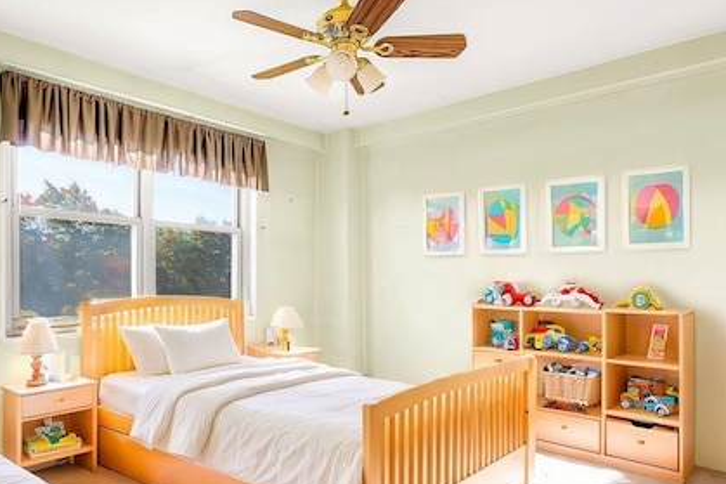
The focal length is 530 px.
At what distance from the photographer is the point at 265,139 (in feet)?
16.3

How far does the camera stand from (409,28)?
3.16 m

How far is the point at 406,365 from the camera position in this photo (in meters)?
4.77

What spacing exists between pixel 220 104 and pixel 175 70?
0.65 meters

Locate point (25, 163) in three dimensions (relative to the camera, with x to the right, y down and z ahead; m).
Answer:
(-2.16, -0.49, 3.60)

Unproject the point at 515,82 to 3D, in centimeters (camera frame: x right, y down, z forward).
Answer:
(115, -118, 401)

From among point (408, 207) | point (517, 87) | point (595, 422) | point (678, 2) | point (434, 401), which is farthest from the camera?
point (408, 207)

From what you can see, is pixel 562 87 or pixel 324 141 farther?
pixel 324 141

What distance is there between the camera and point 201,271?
14.8ft

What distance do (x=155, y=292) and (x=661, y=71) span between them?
3.88m

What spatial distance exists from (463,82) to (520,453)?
2.65 meters

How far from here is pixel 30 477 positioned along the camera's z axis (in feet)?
5.23

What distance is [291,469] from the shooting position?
7.51 feet

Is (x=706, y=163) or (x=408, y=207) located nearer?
(x=706, y=163)

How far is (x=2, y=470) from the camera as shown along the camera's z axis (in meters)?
1.63

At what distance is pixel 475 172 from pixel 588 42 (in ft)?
4.48

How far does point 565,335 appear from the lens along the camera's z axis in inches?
145

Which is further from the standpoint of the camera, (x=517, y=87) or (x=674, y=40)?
(x=517, y=87)

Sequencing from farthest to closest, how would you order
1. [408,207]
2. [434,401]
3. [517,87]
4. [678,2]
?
[408,207] → [517,87] → [678,2] → [434,401]

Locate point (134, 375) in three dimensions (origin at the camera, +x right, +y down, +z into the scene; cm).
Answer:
(-151, 90, 357)

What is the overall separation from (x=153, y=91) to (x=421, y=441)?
320 cm

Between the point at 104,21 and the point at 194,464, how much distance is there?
2.52 meters

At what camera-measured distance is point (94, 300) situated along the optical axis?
3795 millimetres
